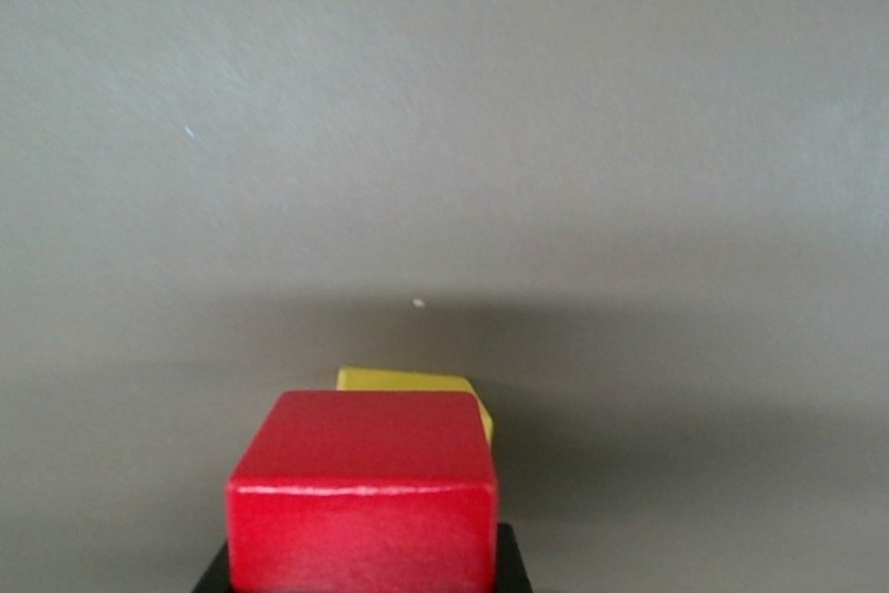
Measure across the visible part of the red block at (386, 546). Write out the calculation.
True size ≈ 5.1 cm
Opposite edges: (230, 546), (494, 546)
Size in pixels = 494 − 230 = 264 px
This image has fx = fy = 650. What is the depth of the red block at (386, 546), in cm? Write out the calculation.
Distance from the camera = focal length × true size / size in pixels = 650 × 5.1 / 264 = 12.6 cm
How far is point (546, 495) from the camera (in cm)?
26.4
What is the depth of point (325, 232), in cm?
24.1
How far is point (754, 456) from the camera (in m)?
0.269
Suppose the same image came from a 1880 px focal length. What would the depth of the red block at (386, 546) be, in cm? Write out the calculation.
Distance from the camera = focal length × true size / size in pixels = 1880 × 5.1 / 264 = 36.3 cm
